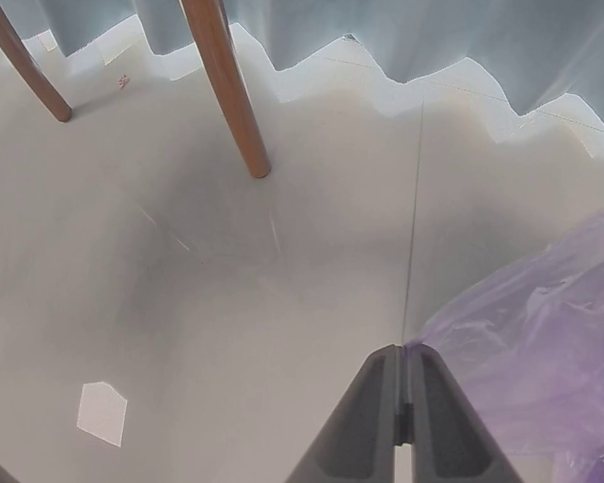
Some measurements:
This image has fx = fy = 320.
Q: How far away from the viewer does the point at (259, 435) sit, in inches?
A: 12.8 in
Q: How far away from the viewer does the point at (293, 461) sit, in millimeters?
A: 314 mm
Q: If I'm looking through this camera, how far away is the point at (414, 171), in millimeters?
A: 402 mm
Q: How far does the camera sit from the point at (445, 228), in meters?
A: 0.374 m
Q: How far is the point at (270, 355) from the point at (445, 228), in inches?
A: 9.8 in
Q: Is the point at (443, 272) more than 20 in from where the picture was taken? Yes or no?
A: no
